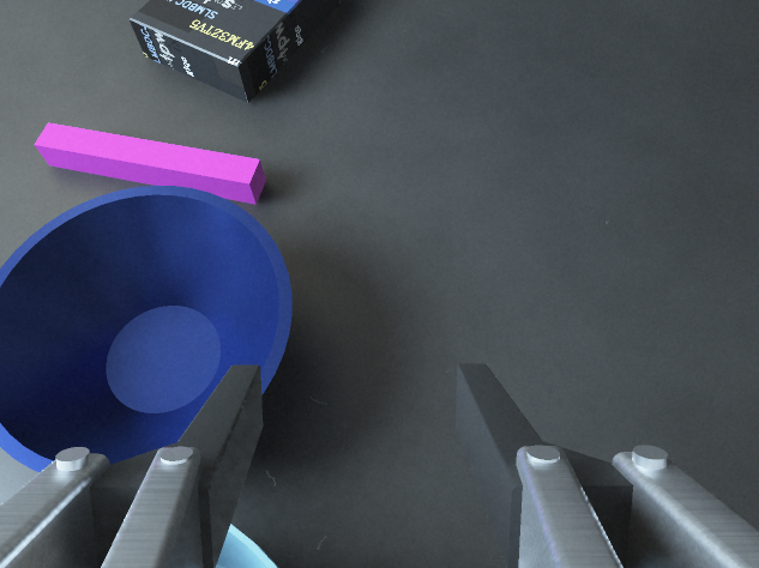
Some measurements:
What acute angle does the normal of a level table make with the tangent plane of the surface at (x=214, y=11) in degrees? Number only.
90
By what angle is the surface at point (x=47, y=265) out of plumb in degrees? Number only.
37
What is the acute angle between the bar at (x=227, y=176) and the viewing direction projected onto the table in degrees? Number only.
72
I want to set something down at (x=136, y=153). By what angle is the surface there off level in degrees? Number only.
0
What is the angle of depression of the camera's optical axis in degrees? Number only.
61
